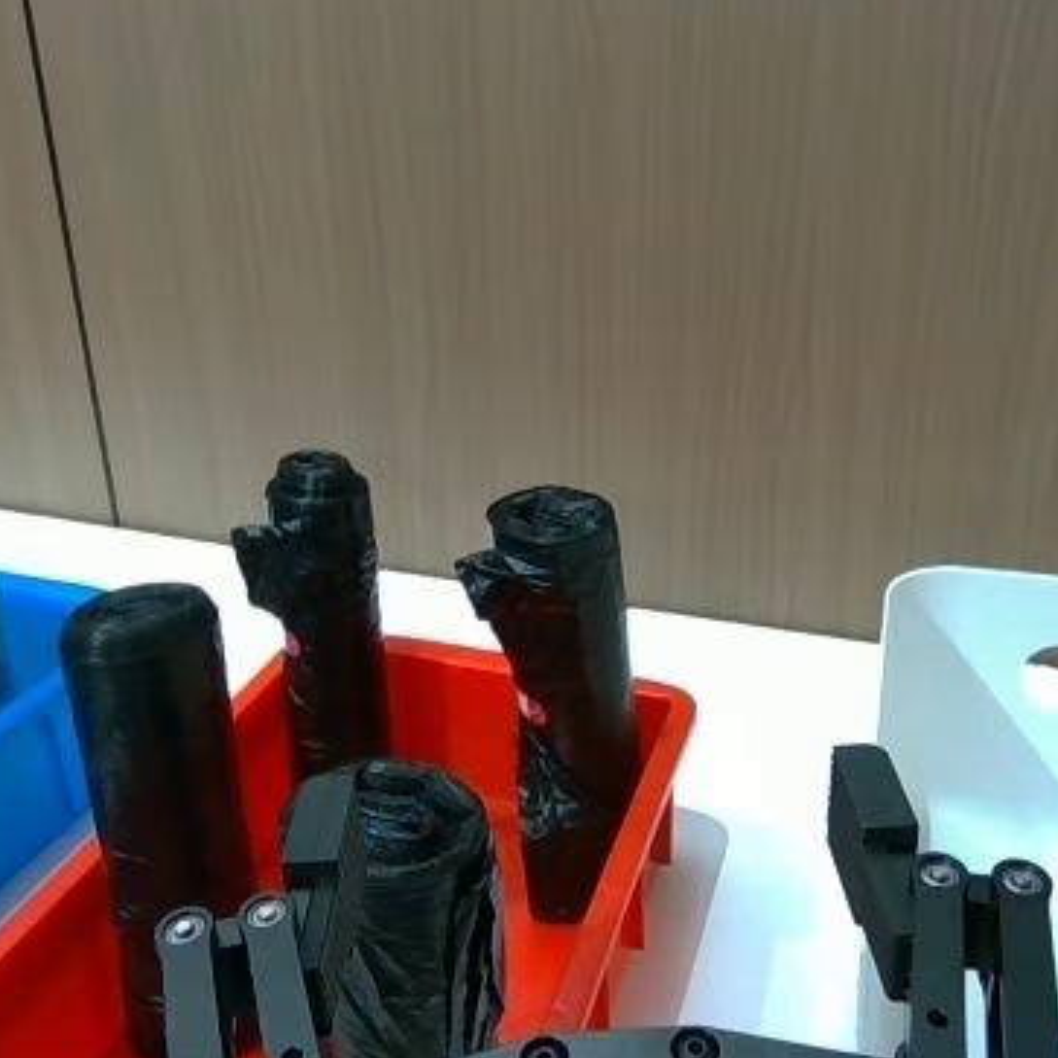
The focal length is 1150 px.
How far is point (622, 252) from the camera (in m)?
0.594
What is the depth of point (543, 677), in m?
0.404
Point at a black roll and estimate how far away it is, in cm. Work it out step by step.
Position in the image: (144, 651)
Edges: (96, 832), (243, 810)
Size in pixels = √((243 − 96)² + (832 − 810)²) = 149 px
Actual size ≈ 4.3 cm
Depth = focal length × actual size ÷ size in pixels = 1150 × 4.3 ÷ 149 = 33.2 cm
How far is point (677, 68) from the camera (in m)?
0.553
